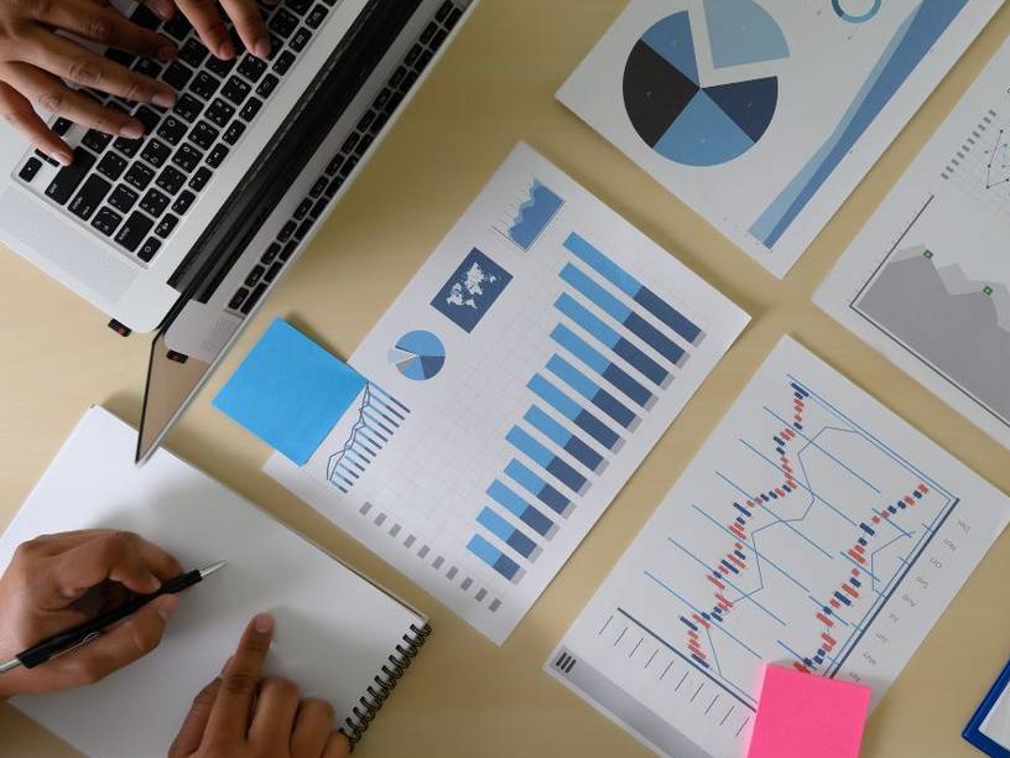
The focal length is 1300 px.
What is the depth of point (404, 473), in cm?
92.0
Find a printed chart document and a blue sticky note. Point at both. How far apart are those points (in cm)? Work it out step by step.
Printed chart document: pixel (514, 394), depth ≈ 91.6 cm
Blue sticky note: pixel (290, 392), depth ≈ 91.7 cm
Gap in the image plane ≈ 15.9 cm
Depth gap = 91.7 − 91.6 = 0.1 cm
Total distance = √(gap in the image plane² + depth gap²) = √(15.9² + 0.1²) = 15.9 cm
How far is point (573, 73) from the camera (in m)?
0.914
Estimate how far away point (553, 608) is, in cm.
91.7
